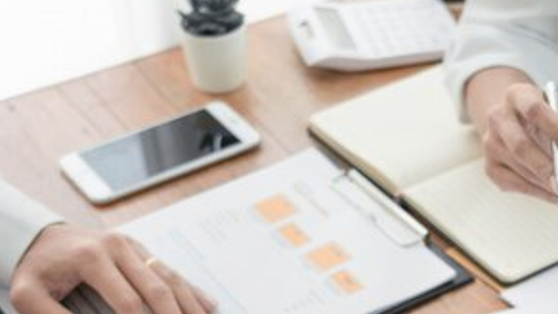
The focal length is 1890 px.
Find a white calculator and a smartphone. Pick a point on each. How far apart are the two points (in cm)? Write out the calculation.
White calculator: at (371, 33), depth ~ 151.0 cm
Smartphone: at (159, 154), depth ~ 139.1 cm
Gap in the image plane ~ 18.6 cm
Depth gap = 151.0 - 139.1 = 11.9 cm
Straight-line distance = sqrt(gap in the image plane**2 + depth gap**2) = sqrt(18.6**2 + 11.9**2) = 22.1 cm
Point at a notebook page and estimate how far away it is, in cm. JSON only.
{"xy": [543, 223], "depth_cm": 134.4}
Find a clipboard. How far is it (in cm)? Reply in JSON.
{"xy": [281, 253], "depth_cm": 131.2}
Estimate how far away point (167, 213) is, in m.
1.34
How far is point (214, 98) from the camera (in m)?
1.46
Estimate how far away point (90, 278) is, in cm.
125.1
